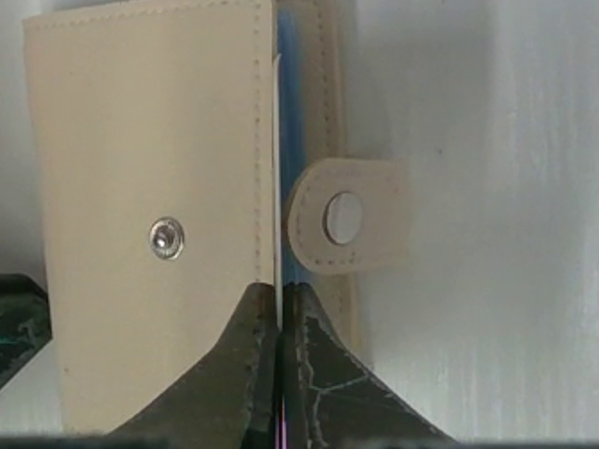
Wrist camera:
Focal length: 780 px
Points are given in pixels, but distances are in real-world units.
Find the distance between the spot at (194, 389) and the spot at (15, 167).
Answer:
14.2 centimeters
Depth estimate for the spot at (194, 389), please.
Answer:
9.2 centimeters
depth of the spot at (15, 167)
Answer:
21.2 centimeters
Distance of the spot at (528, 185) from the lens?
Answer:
16.8 centimeters
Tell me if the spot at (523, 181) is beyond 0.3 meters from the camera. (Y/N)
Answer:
N
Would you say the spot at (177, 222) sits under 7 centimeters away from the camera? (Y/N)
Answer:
N
